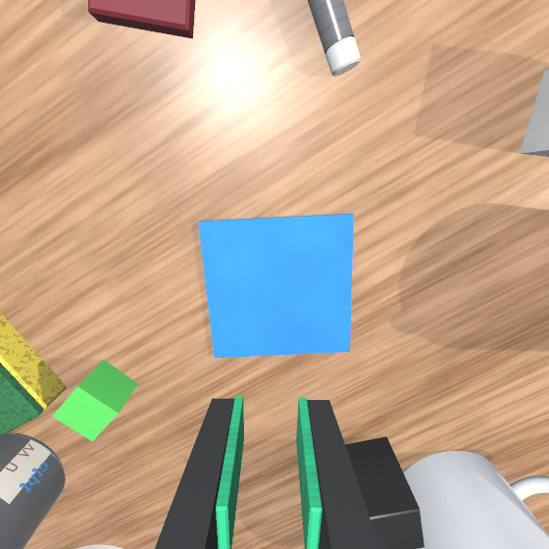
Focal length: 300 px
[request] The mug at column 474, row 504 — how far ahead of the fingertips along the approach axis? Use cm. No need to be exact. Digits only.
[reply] 7
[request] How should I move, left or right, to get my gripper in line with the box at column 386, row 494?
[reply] right
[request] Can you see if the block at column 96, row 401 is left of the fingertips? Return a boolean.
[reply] true
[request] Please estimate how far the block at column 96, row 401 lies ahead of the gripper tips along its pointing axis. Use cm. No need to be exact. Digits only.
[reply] 8
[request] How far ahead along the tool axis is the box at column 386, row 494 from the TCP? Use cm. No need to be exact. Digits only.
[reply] 6
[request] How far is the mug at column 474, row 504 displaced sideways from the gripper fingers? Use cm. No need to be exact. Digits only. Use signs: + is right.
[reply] 13
